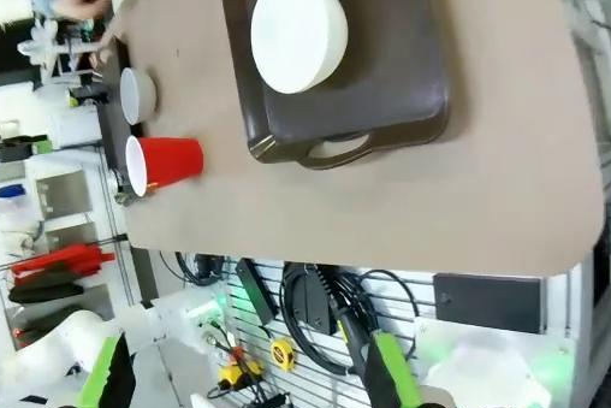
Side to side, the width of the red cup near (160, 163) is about 7.8 centimeters.
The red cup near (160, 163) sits 67.1 centimeters from the camera.
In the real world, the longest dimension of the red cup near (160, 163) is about 12.4 centimeters.
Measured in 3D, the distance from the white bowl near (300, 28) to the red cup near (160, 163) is 36.8 centimeters.
